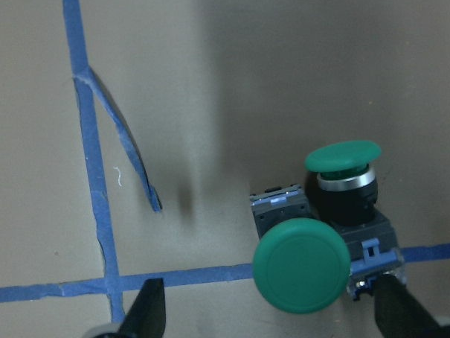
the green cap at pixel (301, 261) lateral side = right
